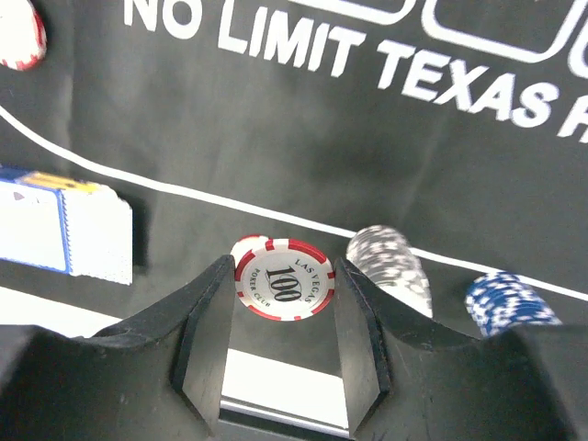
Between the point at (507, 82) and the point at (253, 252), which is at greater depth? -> The point at (507, 82).
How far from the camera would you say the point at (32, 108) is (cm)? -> ~22.9 centimetres.
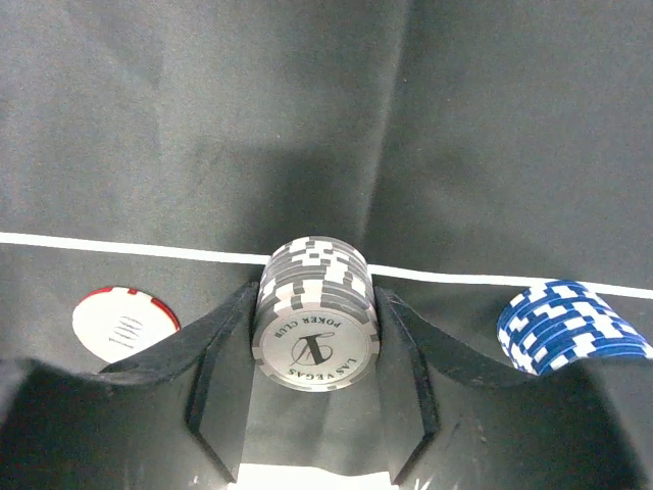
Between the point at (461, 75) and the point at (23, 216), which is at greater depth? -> The point at (23, 216).
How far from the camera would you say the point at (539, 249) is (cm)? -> ~14.2 centimetres.
